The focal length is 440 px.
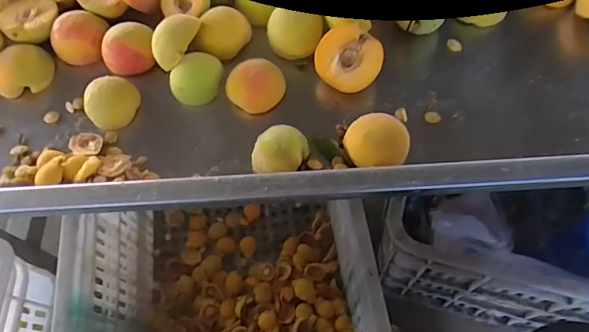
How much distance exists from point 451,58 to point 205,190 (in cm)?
28.3

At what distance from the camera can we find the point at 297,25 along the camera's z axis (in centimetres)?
44.2

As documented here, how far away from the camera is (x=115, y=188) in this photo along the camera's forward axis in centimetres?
35.4

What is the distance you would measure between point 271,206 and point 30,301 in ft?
1.297

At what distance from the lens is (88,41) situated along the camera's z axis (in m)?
0.462

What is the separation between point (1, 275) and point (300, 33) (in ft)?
1.444

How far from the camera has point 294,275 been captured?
28.81 inches

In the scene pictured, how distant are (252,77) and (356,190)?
0.515 feet

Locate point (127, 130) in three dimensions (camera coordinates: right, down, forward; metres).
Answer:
(-0.166, -0.035, 0.438)

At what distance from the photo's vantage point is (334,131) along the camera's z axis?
429mm

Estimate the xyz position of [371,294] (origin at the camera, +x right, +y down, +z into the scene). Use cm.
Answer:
(8.4, 14.1, 48.4)

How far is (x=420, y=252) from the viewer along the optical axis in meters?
0.533

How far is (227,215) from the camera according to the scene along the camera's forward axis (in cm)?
80.8

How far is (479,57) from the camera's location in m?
0.444

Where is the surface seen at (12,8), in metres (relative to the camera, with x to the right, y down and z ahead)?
(-0.307, -0.171, 0.481)

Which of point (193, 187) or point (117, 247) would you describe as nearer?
point (193, 187)

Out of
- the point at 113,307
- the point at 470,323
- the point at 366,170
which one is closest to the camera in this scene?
the point at 366,170

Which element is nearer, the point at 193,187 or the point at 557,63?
the point at 193,187

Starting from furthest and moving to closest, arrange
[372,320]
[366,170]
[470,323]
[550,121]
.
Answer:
[470,323] > [372,320] > [550,121] > [366,170]

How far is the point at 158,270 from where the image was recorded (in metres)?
0.774

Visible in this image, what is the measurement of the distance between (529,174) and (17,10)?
0.531m

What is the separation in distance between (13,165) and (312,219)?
0.485 metres
